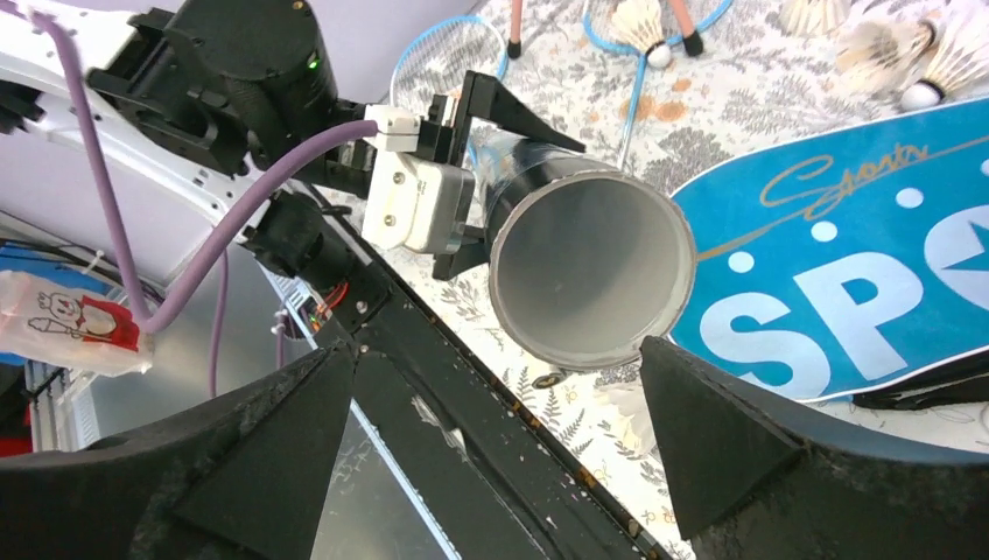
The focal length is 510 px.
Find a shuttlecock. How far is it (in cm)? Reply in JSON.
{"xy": [647, 40], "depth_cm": 58.4}
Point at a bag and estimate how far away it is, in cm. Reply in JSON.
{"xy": [67, 327], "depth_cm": 65.8}
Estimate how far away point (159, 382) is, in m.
0.724
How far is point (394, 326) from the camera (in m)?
0.590
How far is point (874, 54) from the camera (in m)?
0.494
